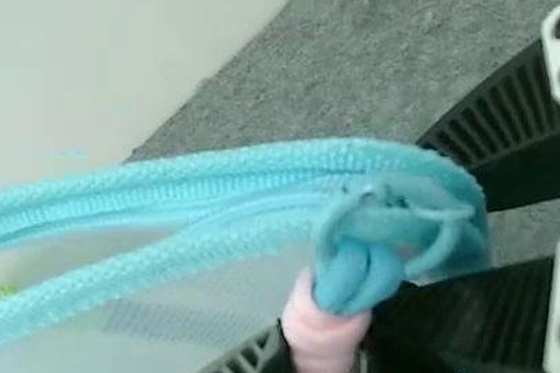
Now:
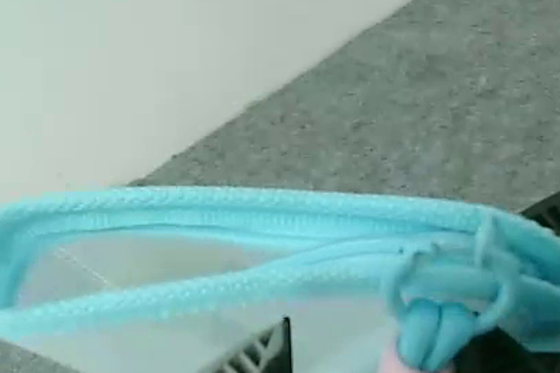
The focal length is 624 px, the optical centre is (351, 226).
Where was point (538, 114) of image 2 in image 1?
[490, 40]
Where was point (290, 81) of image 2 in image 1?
[238, 52]
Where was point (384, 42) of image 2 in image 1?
out of view
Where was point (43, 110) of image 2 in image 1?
out of view
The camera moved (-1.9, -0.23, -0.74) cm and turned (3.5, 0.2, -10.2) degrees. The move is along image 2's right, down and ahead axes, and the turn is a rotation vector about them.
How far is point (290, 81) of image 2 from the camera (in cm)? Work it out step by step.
Match in image 1: (238, 52)
Lens distortion: small
Without the rotation = (238, 52) rotated by (-3.5, -0.2, 10.2) degrees = (266, 75)
Parallax in x = 266 − 290 = -24 px
Pixels from centre = 266 − 351 = -85 px
Depth = (focal length × move right − pixels from centre × move ahead) / parallax = (624 × (-1.9) − (-85) × (-0.74)) / (-24) = (-1185.6 − 62.9) / (-24) = -1248.5 / (-24) = 52.0 cm
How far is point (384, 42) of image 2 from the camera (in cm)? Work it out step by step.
Match in image 1: out of view, so can't triangulate
Depth ≈ 50.7 cm
